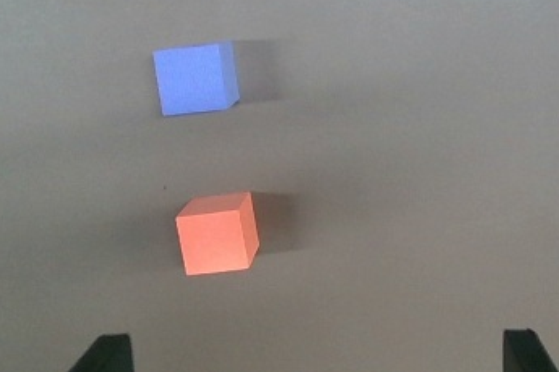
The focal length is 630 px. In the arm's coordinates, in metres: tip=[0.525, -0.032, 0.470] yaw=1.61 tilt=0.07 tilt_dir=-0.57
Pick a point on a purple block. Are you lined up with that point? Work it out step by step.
Purple block: pixel (195, 78)
Where the gripper would land: (364, 92)
Error right in the image: about -0.150 m
Error up in the image: about 0.023 m
Image right, in the arm's axes = (cos(yaw), sin(yaw)) = (cos(1.61), sin(1.61)) = (-0.039, 0.999)
Image up, in the arm's axes = (-sin(yaw), cos(yaw)) = (-0.999, -0.039)
Move = error right * image right + error up * image up = -0.150 * (-0.039, 0.999) + 0.023 * (-0.999, -0.039) = (-0.017, -0.151) m
New position = tip + move = (0.525, -0.032) + (-0.017, -0.151) = (0.508, -0.183) m
Length of the move = sqrt((-0.017)^2 + (-0.151)^2) = 0.152 m
Lined up (within 0.02 m)? 0.152 >= 0.02, so no
